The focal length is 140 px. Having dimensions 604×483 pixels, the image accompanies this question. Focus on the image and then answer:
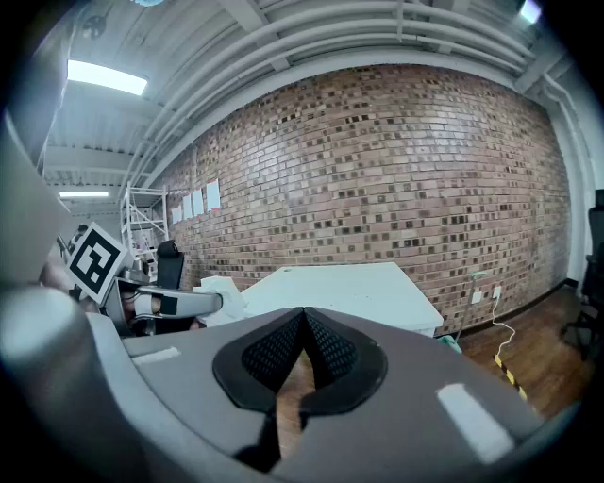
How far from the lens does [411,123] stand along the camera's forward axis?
2.227 feet

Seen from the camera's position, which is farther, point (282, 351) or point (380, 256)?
point (380, 256)

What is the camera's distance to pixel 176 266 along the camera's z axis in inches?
41.95

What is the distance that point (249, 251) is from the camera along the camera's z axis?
1.206 m

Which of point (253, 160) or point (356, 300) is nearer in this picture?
point (356, 300)

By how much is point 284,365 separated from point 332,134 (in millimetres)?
1173

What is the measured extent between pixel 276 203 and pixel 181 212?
153.9cm

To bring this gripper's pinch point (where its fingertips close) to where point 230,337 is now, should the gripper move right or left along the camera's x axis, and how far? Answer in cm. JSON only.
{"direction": "left", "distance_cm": 3.0}

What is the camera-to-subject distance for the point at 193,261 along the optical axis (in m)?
1.555

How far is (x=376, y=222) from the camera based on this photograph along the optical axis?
2.791 feet

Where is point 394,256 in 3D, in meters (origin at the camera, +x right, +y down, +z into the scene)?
(0.594, 0.114, 0.828)

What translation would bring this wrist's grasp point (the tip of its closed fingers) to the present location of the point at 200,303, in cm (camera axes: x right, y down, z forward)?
(-11.5, 2.4, 3.2)

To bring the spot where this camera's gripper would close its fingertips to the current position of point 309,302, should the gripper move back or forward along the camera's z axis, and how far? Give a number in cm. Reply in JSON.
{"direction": "forward", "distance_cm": 41.6}

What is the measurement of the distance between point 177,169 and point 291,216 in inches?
80.57

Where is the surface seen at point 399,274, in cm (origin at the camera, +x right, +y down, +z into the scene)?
(47.6, 18.0, 61.4)

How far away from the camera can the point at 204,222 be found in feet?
4.588

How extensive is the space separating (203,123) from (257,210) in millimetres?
1612

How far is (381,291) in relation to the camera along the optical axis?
0.506 m

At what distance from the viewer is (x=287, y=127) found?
978 millimetres

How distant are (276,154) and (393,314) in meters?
1.223

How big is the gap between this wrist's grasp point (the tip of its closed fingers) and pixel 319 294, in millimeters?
503

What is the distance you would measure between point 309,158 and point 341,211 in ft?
1.503

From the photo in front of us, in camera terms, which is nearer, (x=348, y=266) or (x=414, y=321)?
(x=414, y=321)

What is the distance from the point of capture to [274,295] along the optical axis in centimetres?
61.0

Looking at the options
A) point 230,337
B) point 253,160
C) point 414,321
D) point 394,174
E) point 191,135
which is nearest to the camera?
point 230,337

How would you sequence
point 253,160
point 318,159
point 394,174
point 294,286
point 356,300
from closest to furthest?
point 356,300 < point 294,286 < point 394,174 < point 318,159 < point 253,160

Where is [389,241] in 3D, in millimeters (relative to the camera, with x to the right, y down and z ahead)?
(552, 15, 833)
